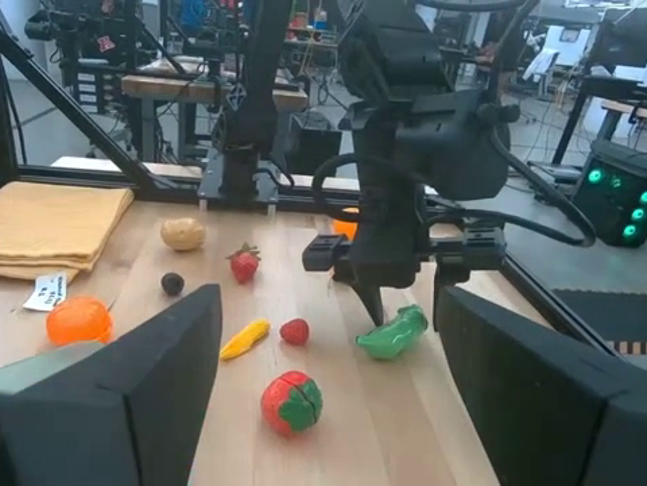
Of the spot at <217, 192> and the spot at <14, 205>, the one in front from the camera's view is the spot at <14, 205>.
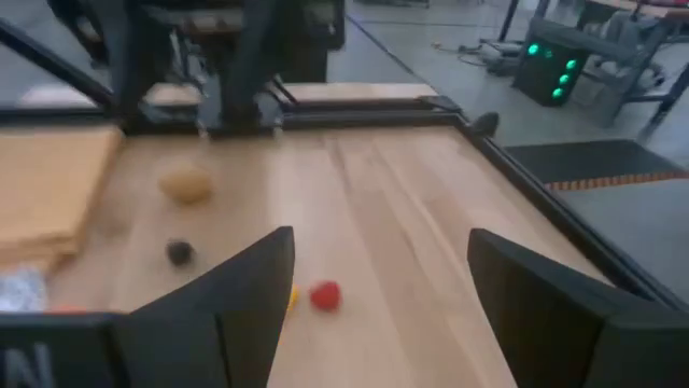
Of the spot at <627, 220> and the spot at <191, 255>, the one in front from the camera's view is the spot at <191, 255>.
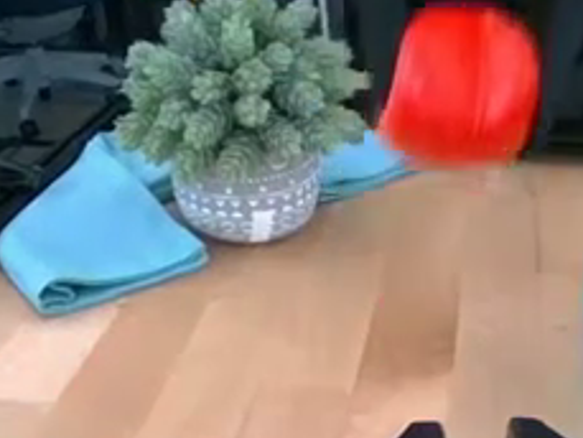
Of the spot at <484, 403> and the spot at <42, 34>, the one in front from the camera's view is the spot at <484, 403>.
